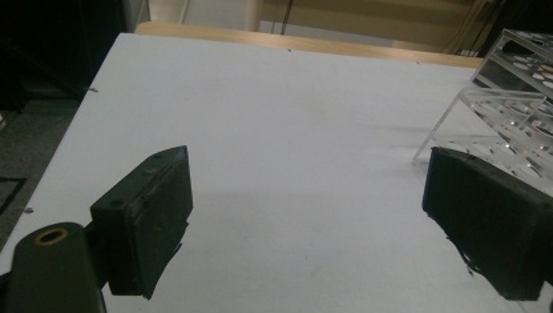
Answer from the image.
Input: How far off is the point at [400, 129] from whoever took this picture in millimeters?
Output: The point at [400, 129] lies at roughly 284 millimeters from the camera.
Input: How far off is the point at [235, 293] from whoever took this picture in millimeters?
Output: The point at [235, 293] lies at roughly 144 millimeters from the camera.
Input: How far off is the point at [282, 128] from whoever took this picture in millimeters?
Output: The point at [282, 128] lies at roughly 251 millimeters from the camera.
